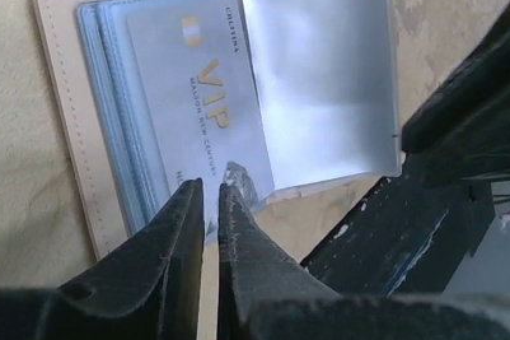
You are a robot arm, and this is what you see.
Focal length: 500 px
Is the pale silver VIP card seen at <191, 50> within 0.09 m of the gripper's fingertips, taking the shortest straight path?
yes
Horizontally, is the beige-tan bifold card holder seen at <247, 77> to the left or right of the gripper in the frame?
right
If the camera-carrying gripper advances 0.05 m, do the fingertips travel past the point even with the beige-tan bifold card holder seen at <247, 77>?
no
